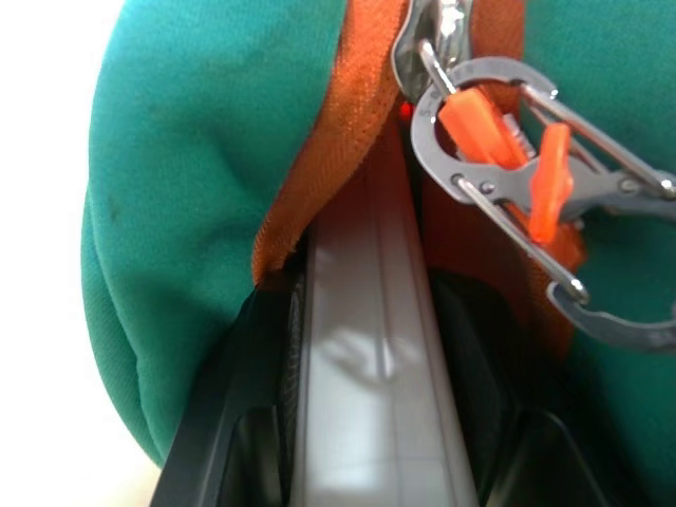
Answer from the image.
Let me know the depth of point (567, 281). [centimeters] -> It's roughly 6.1 cm from the lens.
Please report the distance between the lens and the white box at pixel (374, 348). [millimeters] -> 72 mm or so.
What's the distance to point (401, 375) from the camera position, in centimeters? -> Roughly 6.8 cm from the viewpoint.
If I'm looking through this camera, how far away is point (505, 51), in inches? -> Its depth is about 2.6 in.
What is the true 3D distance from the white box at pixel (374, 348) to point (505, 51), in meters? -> That's roughly 0.053 m.
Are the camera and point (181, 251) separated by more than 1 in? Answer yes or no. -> Yes.
